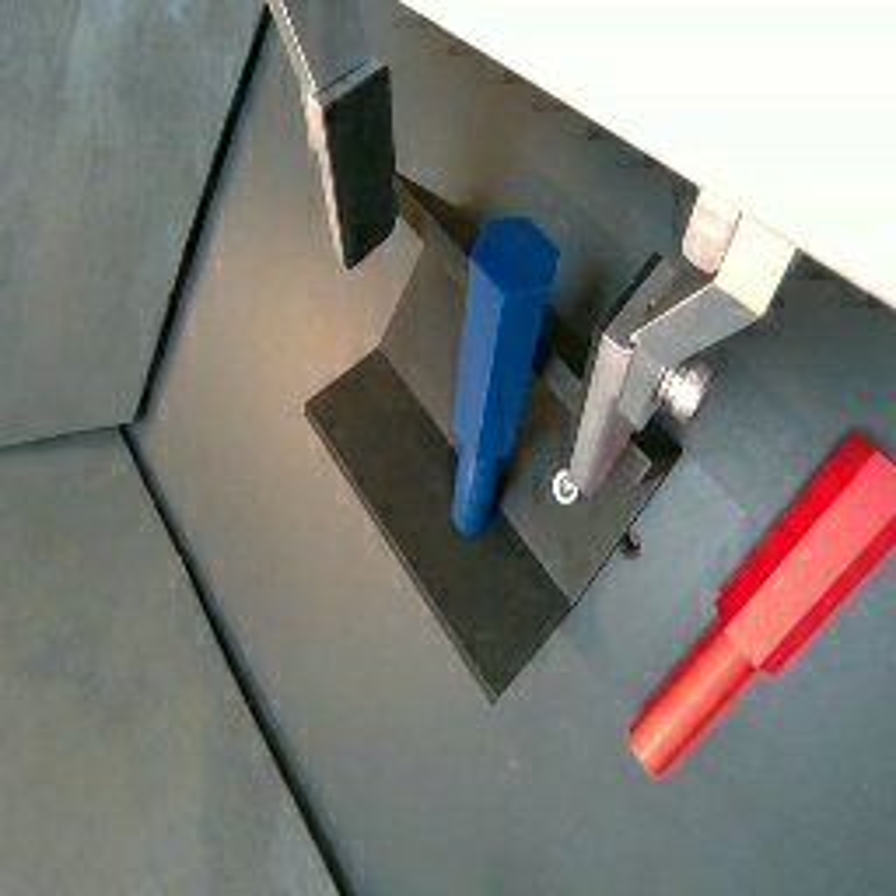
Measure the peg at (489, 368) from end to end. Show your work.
Physical size ≈ 9.8 cm
Endpoints: (455, 524), (523, 217)
Apparent size = √((523 - 455)² + (524 - 217)²) = 314 px
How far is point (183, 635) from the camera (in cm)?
32.8
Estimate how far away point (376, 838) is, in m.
0.271
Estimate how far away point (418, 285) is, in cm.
23.6
